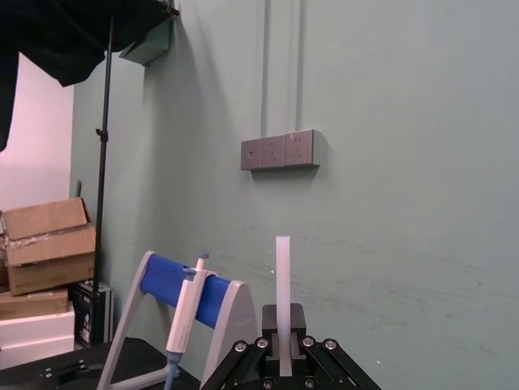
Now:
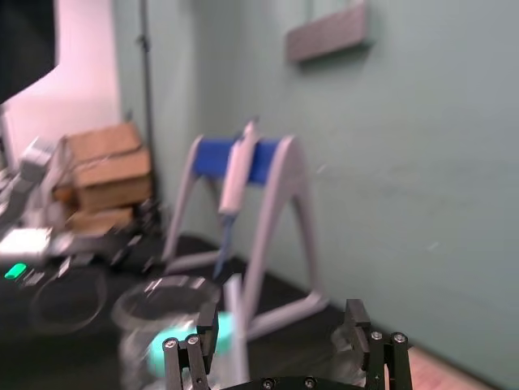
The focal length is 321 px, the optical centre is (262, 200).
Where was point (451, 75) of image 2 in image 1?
[386, 206]
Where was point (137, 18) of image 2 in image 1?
[100, 98]
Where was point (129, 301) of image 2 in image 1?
out of view
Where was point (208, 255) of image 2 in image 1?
[153, 374]
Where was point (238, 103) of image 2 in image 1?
[194, 196]
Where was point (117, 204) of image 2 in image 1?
[54, 285]
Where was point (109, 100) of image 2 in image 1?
[59, 169]
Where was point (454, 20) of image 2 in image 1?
[385, 161]
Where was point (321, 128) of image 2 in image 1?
[272, 234]
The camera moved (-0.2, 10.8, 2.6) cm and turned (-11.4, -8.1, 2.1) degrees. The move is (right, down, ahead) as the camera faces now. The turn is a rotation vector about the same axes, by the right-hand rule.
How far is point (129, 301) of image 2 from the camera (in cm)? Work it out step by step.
Same point in image 1: out of view, so can't triangulate
Depth: about 31.4 cm
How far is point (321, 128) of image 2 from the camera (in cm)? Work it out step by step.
Same point in image 1: (272, 234)
Lens distortion: small
With the camera's turn undone = (272, 234) rotated by (11.4, 8.1, -2.1) degrees = (318, 169)
Disparity in y = 169 - 128 = 41 px
Pixels from centre = 169 - 200 = -31 px
Depth = (focal length * move down - pixels from centre * move ahead) / disparity = (321 * 10.8 - (-31) * 2.6) / 41 = (3466.8 - (-80.6)) / 41 = 3547.4 / 41 = 86.5 cm
